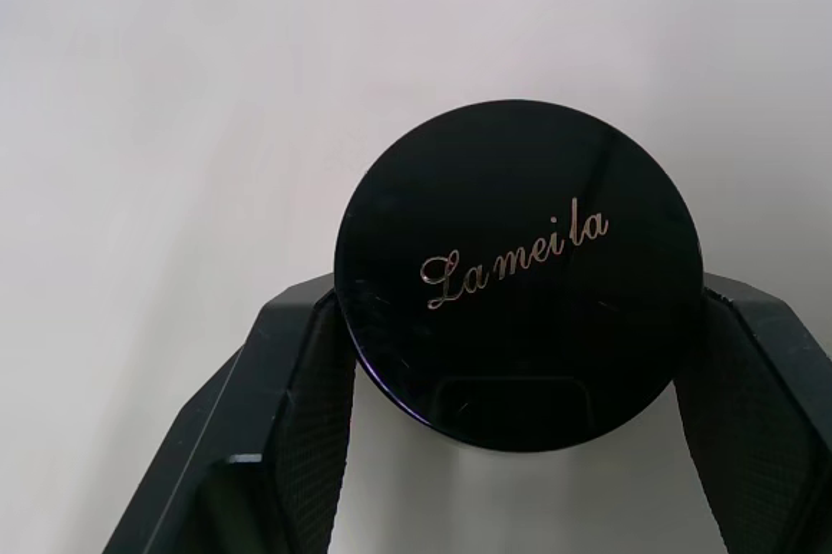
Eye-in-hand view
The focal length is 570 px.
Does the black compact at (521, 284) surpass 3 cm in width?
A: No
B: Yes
B
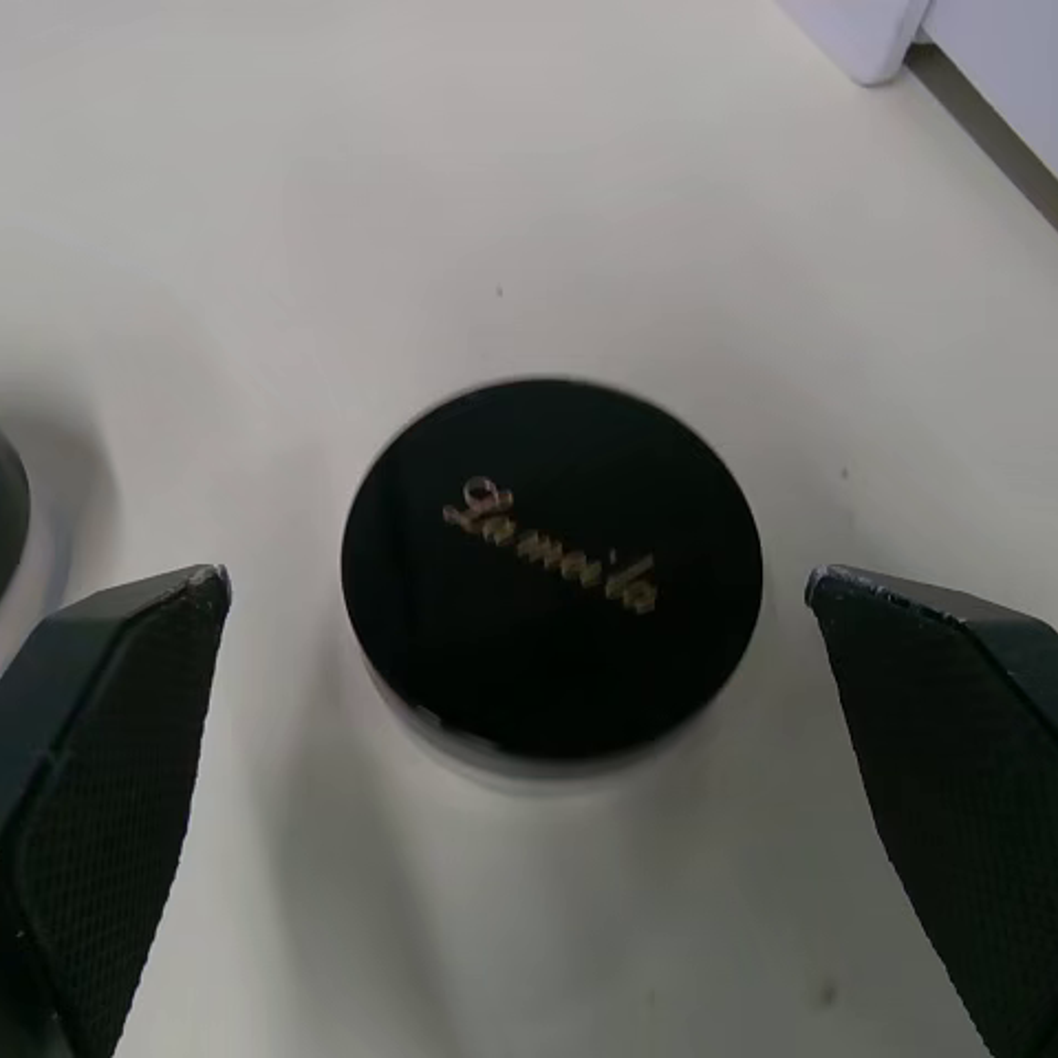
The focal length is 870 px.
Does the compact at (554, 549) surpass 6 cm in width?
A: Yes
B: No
B
